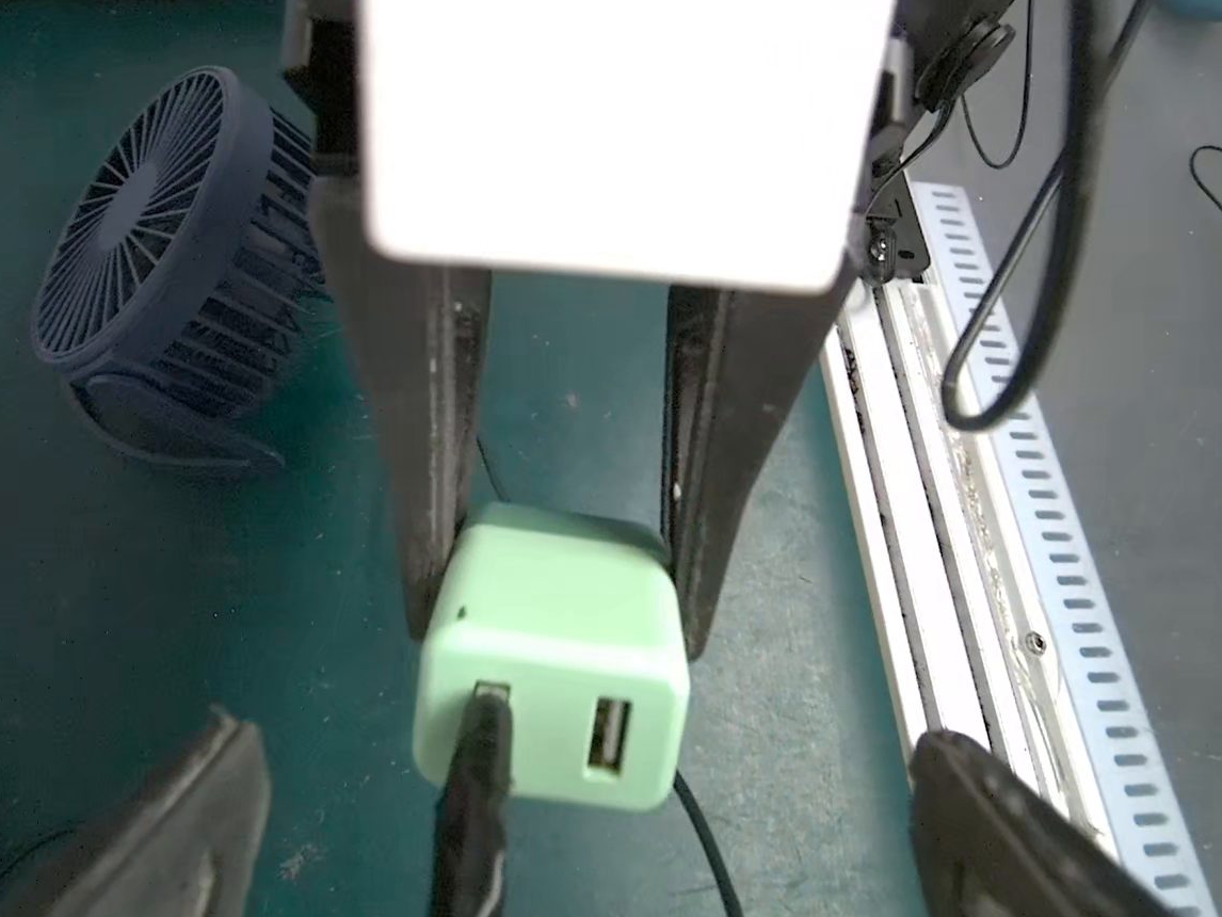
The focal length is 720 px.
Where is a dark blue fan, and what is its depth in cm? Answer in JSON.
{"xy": [173, 261], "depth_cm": 25.1}
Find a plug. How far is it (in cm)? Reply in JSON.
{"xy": [550, 660], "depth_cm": 10.5}
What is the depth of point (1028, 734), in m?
0.334
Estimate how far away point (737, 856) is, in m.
0.293
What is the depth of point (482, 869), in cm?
8.5
